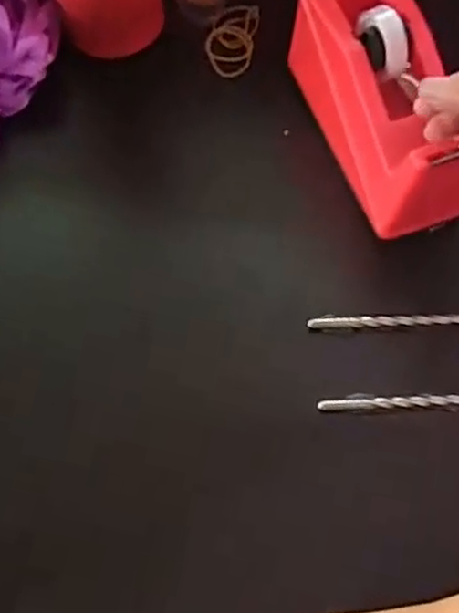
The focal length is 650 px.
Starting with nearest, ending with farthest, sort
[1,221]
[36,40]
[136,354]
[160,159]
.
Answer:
[36,40] < [1,221] < [160,159] < [136,354]

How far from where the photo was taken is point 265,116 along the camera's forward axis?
577 millimetres

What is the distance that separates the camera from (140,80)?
0.54 meters

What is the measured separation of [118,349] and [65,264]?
10.4 cm

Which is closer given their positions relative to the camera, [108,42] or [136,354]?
[108,42]

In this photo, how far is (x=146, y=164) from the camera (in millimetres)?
585

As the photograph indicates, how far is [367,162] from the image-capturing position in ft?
1.32

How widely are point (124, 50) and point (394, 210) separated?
0.704 ft

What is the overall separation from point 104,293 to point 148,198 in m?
0.10

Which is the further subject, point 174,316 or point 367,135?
point 174,316

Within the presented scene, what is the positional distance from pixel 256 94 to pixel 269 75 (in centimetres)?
1.8

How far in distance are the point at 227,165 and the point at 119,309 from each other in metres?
0.17

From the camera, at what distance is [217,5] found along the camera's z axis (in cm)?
49.3

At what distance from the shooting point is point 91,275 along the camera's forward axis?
0.61m

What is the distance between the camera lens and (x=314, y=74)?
0.43m

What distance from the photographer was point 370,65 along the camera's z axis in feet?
1.28

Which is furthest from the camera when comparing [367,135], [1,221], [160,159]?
[160,159]

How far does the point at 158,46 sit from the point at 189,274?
8.20 inches

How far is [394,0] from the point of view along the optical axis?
0.41 metres

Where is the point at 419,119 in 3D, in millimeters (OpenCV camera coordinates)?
(104, -102, 381)

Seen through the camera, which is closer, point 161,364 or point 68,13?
point 68,13

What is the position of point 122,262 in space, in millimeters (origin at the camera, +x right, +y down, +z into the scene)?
(-103, -42, 622)

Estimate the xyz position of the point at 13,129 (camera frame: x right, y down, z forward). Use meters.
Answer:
(-0.166, -0.135, 0.500)
